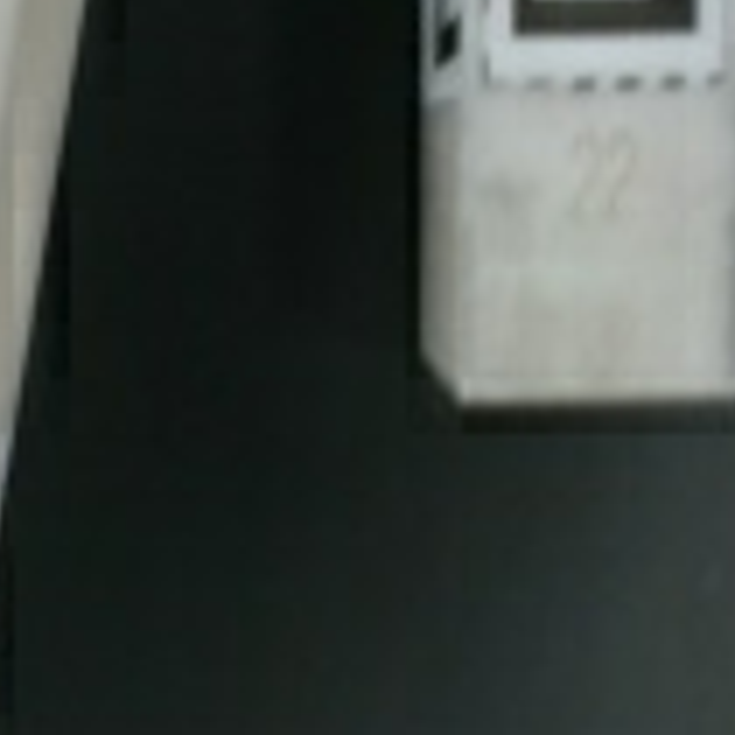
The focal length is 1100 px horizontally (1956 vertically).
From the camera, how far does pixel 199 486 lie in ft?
0.473

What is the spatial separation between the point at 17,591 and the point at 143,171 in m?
0.034

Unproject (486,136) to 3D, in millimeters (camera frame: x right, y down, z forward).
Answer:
(12, -13, 114)

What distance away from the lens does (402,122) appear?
14.5 cm

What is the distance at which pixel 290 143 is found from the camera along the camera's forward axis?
0.144 metres

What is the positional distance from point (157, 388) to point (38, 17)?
0.033 metres

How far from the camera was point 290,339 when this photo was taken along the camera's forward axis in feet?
0.474

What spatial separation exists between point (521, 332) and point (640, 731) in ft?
0.168

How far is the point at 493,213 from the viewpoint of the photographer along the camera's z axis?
11.4 cm

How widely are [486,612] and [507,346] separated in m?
0.040

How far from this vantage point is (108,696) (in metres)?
0.144

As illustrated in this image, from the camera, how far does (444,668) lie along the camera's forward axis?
5.82 inches

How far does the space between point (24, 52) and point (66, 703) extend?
51mm

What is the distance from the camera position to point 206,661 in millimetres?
145

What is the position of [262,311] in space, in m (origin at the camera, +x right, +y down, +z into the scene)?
(-0.014, -0.004, 0.144)

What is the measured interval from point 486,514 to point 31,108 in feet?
0.212

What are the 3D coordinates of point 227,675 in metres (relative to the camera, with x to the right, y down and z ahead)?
(-0.018, 0.023, 0.146)

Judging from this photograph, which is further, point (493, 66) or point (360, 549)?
point (360, 549)

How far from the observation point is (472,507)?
0.147 meters

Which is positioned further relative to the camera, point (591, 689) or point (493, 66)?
point (591, 689)
